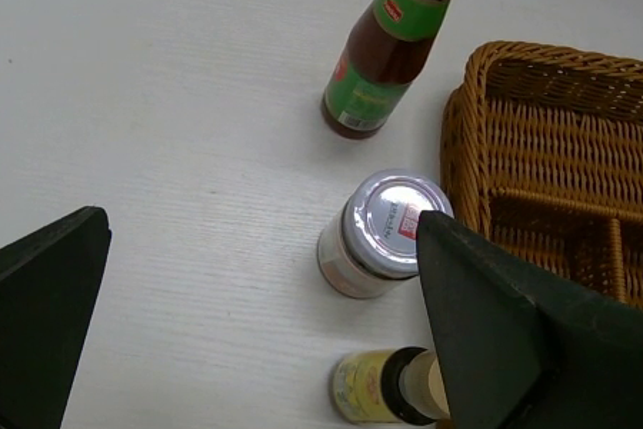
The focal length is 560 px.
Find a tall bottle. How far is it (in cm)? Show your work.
Location: (390, 42)
Endpoints: (367, 8), (434, 42)
Size in the image = √((434 − 367)² + (42 − 8)²) = 75 px
Physical size ≈ 4.4 cm
Distance from the camera = focal length × physical size ÷ size in the image = 560 × 4.4 ÷ 75 = 32.9 cm
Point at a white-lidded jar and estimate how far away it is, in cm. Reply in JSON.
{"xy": [367, 245], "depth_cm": 30.9}
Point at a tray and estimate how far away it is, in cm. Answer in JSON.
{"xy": [599, 166], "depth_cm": 45.2}
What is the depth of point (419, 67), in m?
0.35
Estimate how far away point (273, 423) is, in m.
0.35
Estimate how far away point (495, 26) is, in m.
0.50
